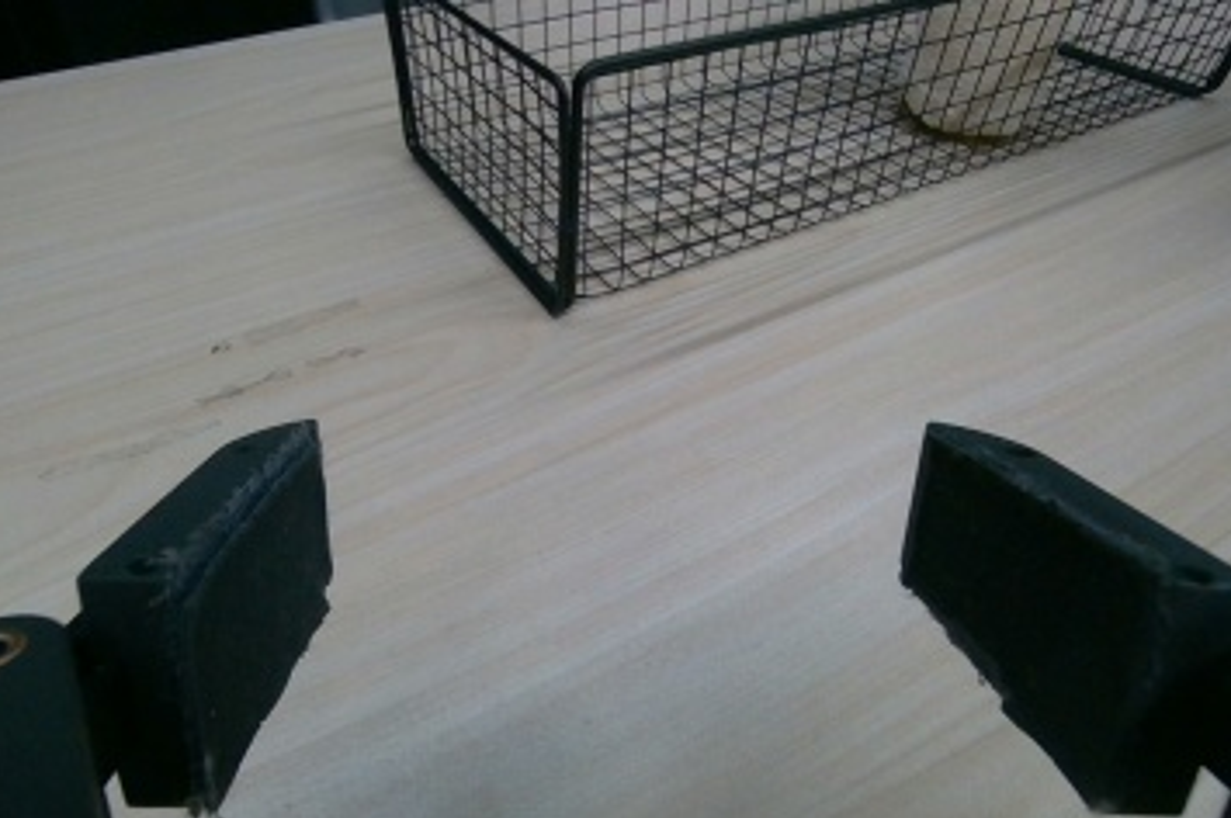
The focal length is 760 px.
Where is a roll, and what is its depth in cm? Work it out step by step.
Pixel: (983, 67)
Endpoints: (920, 39), (1039, 79)
Apparent size = √((1039 - 920)² + (79 - 39)²) = 126 px
True size ≈ 5.4 cm
Distance from the camera = focal length × true size / apparent size = 760 × 5.4 / 126 = 32.6 cm
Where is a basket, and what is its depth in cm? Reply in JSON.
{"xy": [684, 157], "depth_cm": 34.0}
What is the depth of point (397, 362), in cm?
24.7
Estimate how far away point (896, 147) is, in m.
0.340
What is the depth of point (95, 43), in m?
1.160
